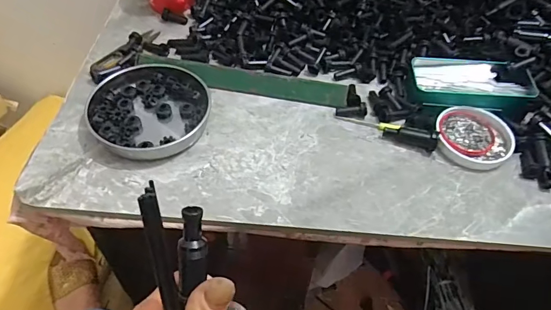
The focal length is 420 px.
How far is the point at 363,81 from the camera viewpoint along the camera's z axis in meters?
0.573

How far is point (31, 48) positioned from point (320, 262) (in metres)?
1.265

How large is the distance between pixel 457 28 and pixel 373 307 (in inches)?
32.63

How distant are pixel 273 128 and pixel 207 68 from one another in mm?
135

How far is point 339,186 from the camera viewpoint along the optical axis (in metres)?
0.460

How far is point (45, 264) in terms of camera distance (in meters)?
0.886

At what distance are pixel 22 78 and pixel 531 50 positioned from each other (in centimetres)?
157.8

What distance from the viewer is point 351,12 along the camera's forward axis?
64.1 cm

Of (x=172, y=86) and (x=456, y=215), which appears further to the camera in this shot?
(x=172, y=86)

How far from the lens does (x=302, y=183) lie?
463mm

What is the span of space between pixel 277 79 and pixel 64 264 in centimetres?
65.4

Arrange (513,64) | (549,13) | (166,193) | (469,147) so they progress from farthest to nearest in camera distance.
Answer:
(549,13), (513,64), (469,147), (166,193)

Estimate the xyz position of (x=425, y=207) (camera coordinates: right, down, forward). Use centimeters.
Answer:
(16.2, 5.7, 45.1)

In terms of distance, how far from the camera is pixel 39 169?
461 mm

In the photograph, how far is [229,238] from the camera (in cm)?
120.6

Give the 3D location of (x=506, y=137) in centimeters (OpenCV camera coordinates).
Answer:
(28.1, -2.2, 50.8)

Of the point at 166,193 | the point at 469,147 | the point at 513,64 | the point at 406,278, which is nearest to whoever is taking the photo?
the point at 166,193

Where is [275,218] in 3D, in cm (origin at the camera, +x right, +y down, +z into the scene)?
(0.0, 6.6, 43.4)

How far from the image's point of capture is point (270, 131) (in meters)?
0.511

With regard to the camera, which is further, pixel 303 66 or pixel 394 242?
pixel 303 66

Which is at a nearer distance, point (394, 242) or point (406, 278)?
point (394, 242)

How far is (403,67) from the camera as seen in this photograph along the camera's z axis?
57.8 centimetres

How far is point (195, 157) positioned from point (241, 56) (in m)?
0.179
